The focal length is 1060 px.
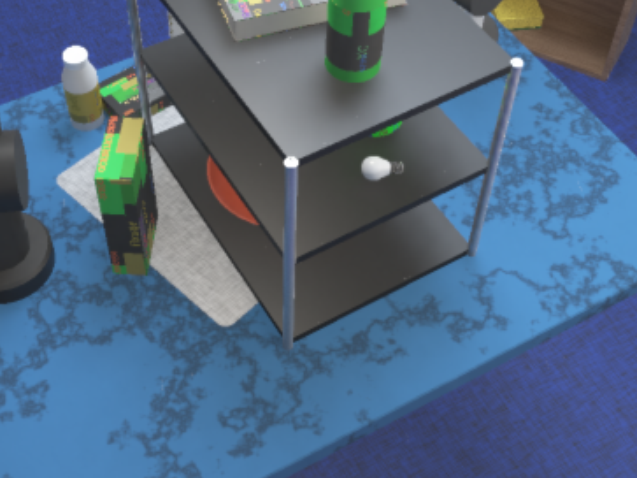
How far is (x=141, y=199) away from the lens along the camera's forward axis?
46.61 inches

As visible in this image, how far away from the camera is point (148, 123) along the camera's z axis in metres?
1.351

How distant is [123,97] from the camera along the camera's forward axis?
140.0 cm

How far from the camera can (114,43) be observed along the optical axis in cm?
243.9

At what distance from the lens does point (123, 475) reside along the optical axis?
111.3 centimetres

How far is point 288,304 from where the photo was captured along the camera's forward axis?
1.133 m

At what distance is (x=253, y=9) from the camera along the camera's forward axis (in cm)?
103.6

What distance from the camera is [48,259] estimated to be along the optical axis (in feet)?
4.049
